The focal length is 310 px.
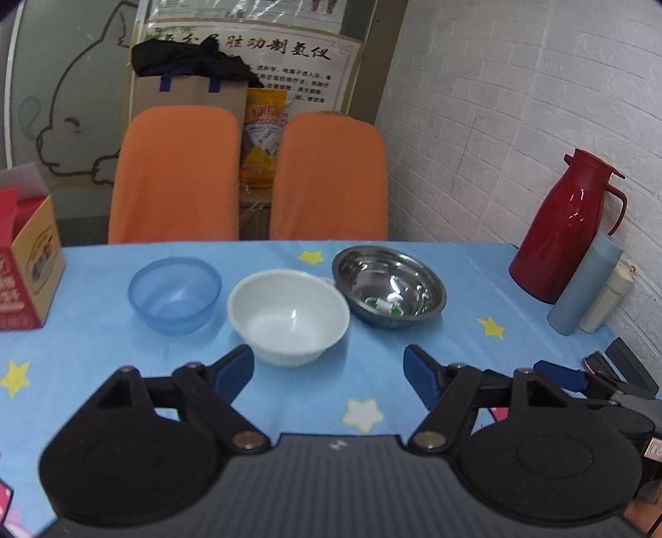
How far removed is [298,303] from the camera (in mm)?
328

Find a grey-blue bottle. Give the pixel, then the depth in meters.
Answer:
(583, 285), 0.379 meters

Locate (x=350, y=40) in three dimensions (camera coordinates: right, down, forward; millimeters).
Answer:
(37, -957, 990)

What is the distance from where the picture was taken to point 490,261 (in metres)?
0.575

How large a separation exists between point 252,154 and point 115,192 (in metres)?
0.546

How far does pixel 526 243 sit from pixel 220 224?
0.714 metres

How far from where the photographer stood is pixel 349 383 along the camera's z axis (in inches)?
11.04

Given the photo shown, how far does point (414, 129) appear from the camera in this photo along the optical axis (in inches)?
39.80

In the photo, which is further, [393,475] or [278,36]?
[278,36]

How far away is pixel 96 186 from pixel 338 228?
1123 mm

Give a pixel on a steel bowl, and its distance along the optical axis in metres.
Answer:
(389,286), 0.397 metres

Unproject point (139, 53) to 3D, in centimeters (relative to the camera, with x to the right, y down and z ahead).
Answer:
(-68.6, -75.4, 66.6)

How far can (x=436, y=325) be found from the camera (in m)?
0.379

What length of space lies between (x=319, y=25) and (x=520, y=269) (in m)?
1.140

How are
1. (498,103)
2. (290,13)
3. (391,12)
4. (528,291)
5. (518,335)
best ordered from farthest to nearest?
(391,12), (290,13), (498,103), (528,291), (518,335)

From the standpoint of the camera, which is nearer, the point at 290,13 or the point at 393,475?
the point at 393,475

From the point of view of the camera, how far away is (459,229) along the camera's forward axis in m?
0.855

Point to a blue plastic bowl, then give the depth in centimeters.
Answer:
(174, 294), 31.7 centimeters

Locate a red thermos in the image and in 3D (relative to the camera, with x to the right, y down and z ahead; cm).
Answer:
(564,226), at (39.9, -8.8, 44.1)

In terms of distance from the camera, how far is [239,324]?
0.897 ft

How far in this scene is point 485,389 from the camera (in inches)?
3.48

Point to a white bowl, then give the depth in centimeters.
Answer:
[289, 315], 32.8 centimeters

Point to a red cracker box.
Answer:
(24,265)
